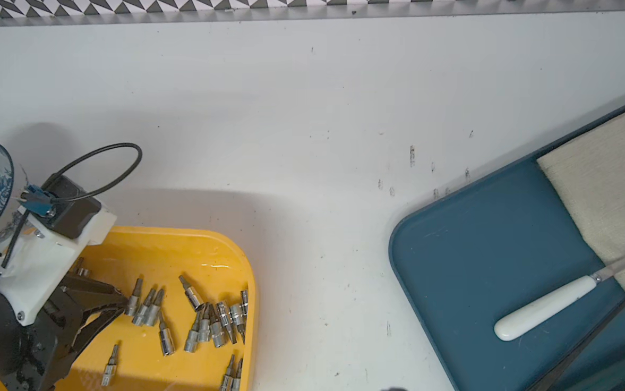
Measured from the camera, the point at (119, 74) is 42.2 cm away.
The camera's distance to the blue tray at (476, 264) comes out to 34.1 cm.
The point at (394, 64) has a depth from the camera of 42.7 cm.
